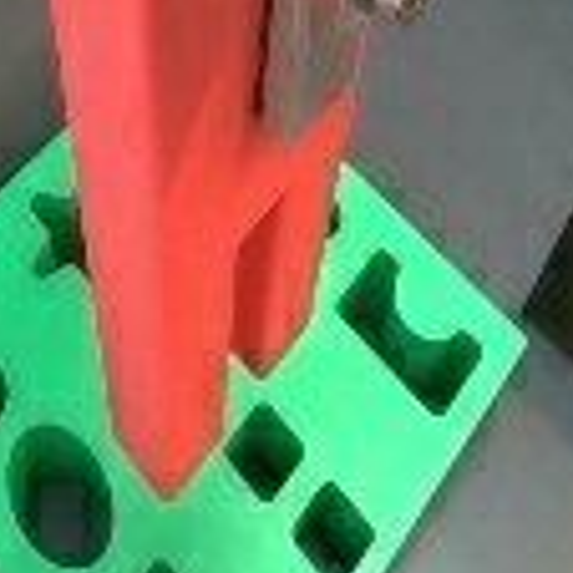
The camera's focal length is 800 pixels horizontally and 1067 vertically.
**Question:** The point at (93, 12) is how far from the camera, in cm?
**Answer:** I'd estimate 11.9 cm.

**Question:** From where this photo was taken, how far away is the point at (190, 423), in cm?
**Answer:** Looks like 21.2 cm.

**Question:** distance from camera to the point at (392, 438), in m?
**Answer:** It's 0.368 m away.

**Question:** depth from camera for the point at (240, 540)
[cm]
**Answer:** 34.3 cm, roughly.

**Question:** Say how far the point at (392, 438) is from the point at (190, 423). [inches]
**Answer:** Close to 6.8 in.

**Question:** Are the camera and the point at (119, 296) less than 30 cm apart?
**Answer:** yes

